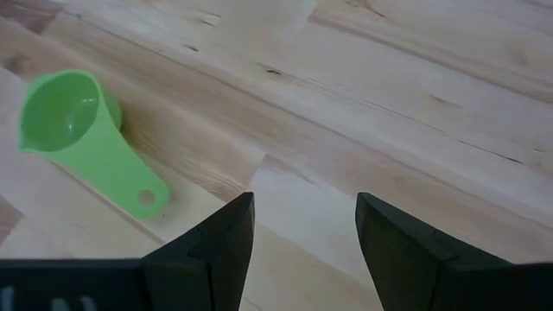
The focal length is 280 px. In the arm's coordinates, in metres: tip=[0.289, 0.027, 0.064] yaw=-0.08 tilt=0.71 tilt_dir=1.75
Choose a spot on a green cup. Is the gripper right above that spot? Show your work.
Green cup: at (70, 121)
Where the gripper would land: (321, 224)
Error right in the image ~ -0.197 m
Error up in the image ~ 0.082 m
Image right, in the arm's axes = (cos(yaw), sin(yaw)) = (cos(-0.08), sin(-0.08)) = (0.997, -0.080)
Image up, in the arm's axes = (-sin(yaw), cos(yaw)) = (0.080, 0.997)
Move = error right * image right + error up * image up = -0.197 * (0.997, -0.080) + 0.082 * (0.080, 0.997) = (-0.190, 0.098) m
Goal = tip + move = (0.289, 0.027) + (-0.190, 0.098) = (0.099, 0.125) m
Distance to move = sqrt((-0.190)**2 + 0.098**2) = 0.214 m
Lined up (within 0.02 m)? 0.214 >= 0.02, so no
